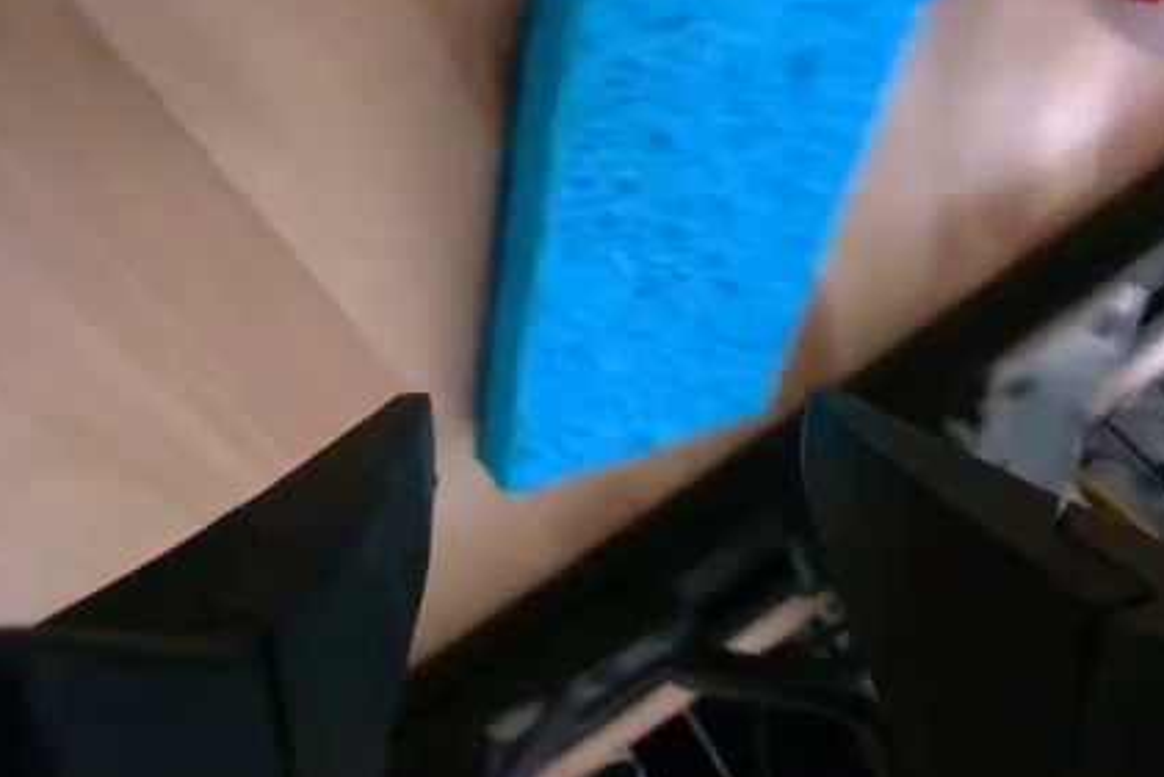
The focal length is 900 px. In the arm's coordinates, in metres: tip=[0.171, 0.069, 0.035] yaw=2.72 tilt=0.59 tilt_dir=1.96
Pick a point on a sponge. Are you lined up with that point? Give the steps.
Sponge: pixel (687, 186)
Spot straight below the gripper: (504, 235)
Offset right in the picture: about 0.029 m
Offset up in the picture: about 0.004 m
Picture right, in the arm's axes = (cos(yaw), sin(yaw)) = (cos(2.72), sin(2.72)) = (-0.912, 0.409)
Picture up, in the arm's axes = (-sin(yaw), cos(yaw)) = (-0.409, -0.912)
Move = offset right * picture right + offset up * picture up = 0.029 * (-0.912, 0.409) + 0.004 * (-0.409, -0.912) = (-0.028, 0.008) m
Target = tip + move = (0.171, 0.069) + (-0.028, 0.008) = (0.143, 0.077) m
Length of the move = sqrt((-0.028)^2 + 0.008^2) = 0.029 m
Lined up (within 0.02 m)? 0.029 >= 0.02, so no
